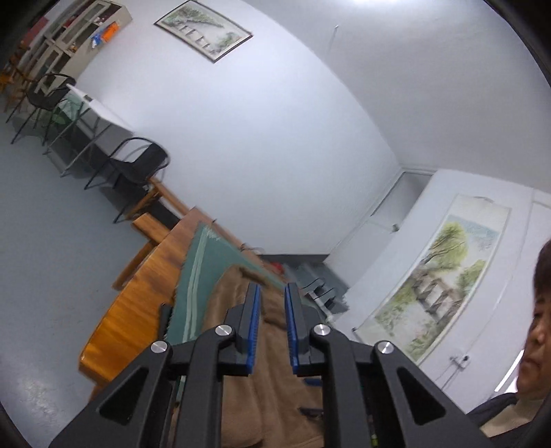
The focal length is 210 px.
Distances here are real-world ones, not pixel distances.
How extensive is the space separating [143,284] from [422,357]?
1875 millimetres

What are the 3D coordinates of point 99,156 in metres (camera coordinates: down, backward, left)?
(-0.892, -1.675, 1.947)

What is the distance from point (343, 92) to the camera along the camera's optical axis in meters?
2.209

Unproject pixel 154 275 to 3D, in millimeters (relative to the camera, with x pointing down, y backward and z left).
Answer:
(80, -367, 231)

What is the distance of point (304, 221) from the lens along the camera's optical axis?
2626 millimetres

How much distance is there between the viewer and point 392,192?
2780mm

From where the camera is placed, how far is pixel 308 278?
2567 millimetres

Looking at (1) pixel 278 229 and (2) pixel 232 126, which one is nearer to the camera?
(2) pixel 232 126

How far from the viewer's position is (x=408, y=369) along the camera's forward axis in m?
0.052

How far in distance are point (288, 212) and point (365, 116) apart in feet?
5.805

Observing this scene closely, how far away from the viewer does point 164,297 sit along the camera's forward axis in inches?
13.47

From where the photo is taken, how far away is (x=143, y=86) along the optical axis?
161.1 cm

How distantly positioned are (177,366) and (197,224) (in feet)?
2.550

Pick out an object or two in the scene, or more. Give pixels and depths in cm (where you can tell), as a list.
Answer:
- person (537, 338)
- fleece (261, 372): 31.4 cm

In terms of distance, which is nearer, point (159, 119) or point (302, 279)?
point (159, 119)

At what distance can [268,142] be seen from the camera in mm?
2199

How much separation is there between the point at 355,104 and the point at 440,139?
123.2 cm

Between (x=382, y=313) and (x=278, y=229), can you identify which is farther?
(x=278, y=229)
